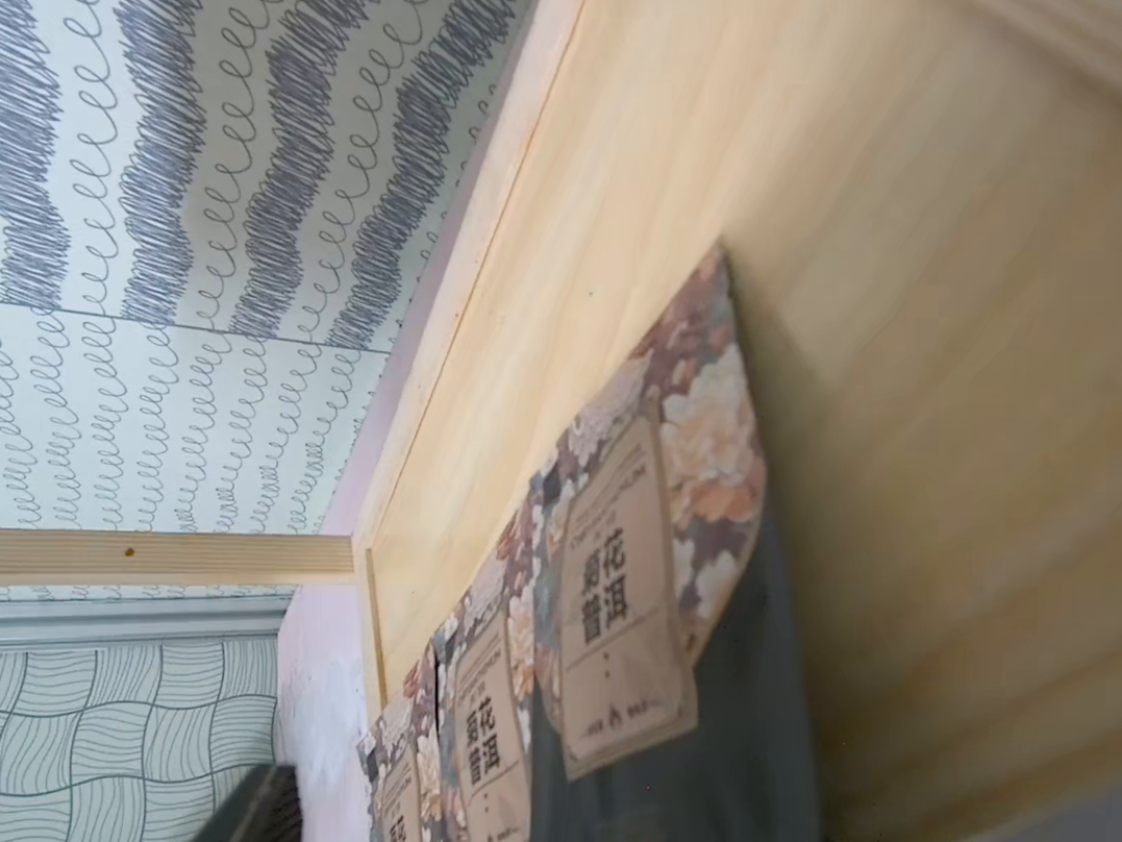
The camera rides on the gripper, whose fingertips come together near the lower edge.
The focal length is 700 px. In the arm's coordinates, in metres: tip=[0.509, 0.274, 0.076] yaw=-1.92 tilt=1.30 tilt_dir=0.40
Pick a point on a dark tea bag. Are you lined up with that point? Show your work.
Dark tea bag: at (668, 450)
Going straight down, the gripper lands at: (708, 780)
Offset right in the image ≈ 0.017 m (measured parallel to the ground, though from here the point appears left of the landing spot)
Offset up in the image ≈ 0.043 m
Image right, in the arm's axes = (cos(yaw), sin(yaw)) = (cos(-1.92), sin(-1.92)) = (-0.342, -0.940)
Image up, in the arm's axes = (-sin(yaw), cos(yaw)) = (0.940, -0.342)
Move = offset right × image right + offset up × image up = 0.017 × (-0.342, -0.940) + 0.043 × (0.940, -0.342) = (0.035, -0.031) m
Target = tip + move = (0.509, 0.274) + (0.035, -0.031) = (0.544, 0.243) m
Length of the move = √(0.035² + (-0.031)²) = 0.047 m
Lined up (within 0.02 m)? 0.047 ≥ 0.02, so no
